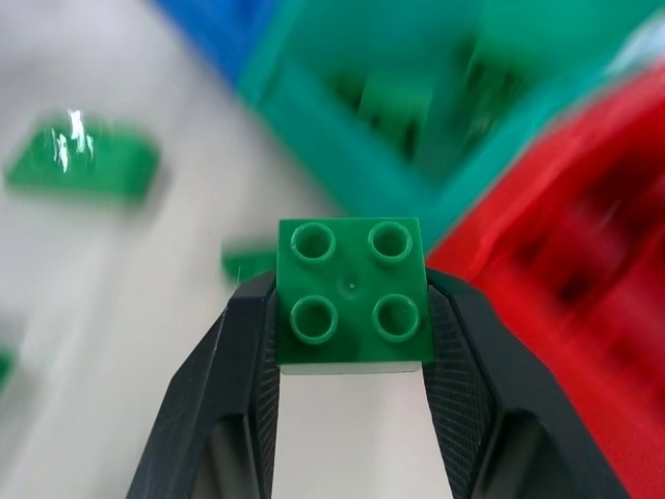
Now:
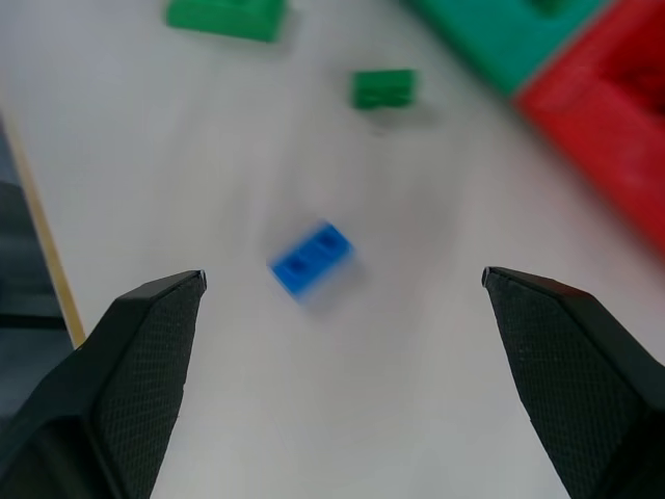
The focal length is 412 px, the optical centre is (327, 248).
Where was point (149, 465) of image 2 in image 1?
on the gripper
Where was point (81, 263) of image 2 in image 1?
out of view
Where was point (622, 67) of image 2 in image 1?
[539, 247]
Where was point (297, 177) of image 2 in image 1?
hidden
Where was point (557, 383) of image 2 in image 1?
on the gripper
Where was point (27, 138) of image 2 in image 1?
out of view
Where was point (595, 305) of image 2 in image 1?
on the gripper
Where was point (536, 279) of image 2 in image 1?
on the gripper
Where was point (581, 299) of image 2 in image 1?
on the gripper
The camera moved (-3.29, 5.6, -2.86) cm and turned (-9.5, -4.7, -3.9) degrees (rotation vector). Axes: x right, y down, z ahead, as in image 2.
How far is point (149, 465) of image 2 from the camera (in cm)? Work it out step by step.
Same point in image 1: it moves with the camera, so can't triangulate
Depth: about 7.0 cm
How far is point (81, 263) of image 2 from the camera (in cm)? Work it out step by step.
Same point in image 1: out of view, so can't triangulate
Depth: about 18.2 cm
